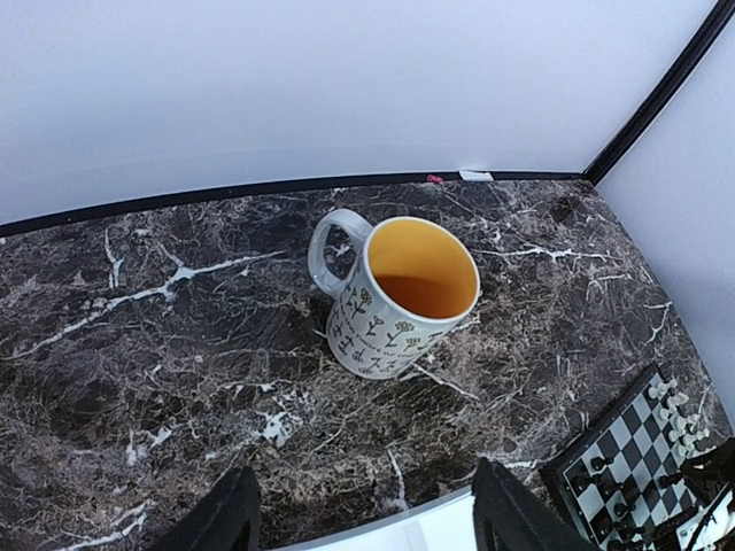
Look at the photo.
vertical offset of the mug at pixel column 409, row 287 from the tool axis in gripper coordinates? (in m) You'd move 0.058 meters down.
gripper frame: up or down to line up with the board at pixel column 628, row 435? It's down.
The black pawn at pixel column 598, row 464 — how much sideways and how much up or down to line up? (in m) Adjust 0.249 meters right and 0.225 meters down.
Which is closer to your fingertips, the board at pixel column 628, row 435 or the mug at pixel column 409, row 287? The mug sits closer.
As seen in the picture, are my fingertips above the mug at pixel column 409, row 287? No.
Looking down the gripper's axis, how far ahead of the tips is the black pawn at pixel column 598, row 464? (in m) Still 0.159 meters.
